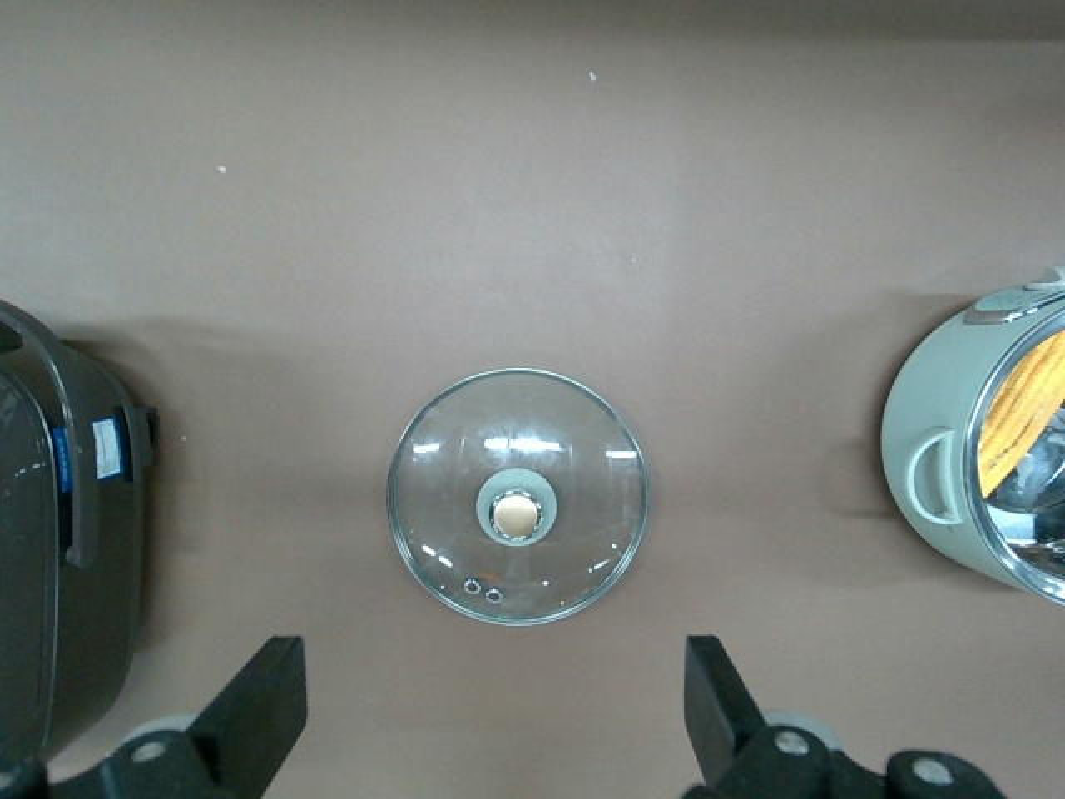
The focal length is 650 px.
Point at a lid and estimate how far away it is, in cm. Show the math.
Location: (518, 565)
Edges: (388, 496), (648, 496)
Span in the image = 648 − 388 = 260 px
Real span ≈ 23.9 cm
Distance = focal length × real span / span in the image = 650 × 23.9 / 260 = 59.7 cm
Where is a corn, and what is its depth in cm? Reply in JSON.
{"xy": [1025, 406], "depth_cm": 50.5}
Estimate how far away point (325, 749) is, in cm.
61.7
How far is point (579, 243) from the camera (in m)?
0.578
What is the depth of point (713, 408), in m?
0.592
